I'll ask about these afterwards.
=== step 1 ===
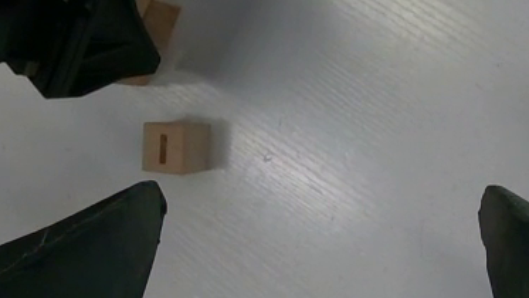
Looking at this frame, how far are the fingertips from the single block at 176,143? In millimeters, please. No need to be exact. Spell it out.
Two hundred eight millimetres.

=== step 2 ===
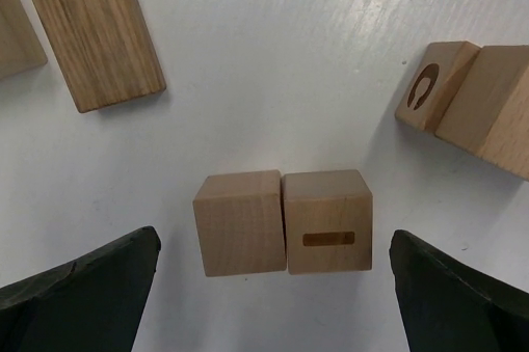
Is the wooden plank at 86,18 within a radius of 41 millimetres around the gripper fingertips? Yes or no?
No.

